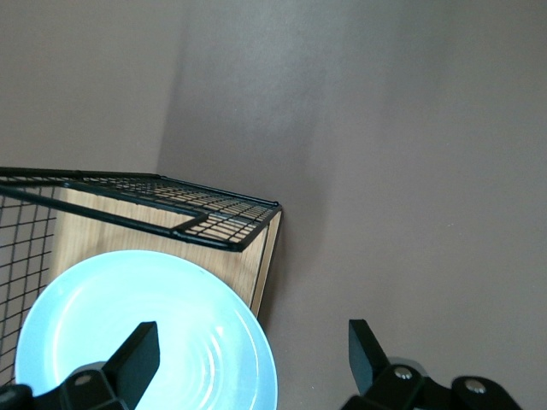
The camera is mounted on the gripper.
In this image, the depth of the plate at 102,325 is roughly 231mm.
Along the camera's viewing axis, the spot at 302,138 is 373mm out.
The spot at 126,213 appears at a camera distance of 238mm.
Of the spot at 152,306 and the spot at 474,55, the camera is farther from the spot at 474,55.
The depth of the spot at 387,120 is 363mm.
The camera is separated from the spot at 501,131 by 354mm.
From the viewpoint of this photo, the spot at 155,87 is 381mm away.
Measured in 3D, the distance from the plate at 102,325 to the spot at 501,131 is 419mm.
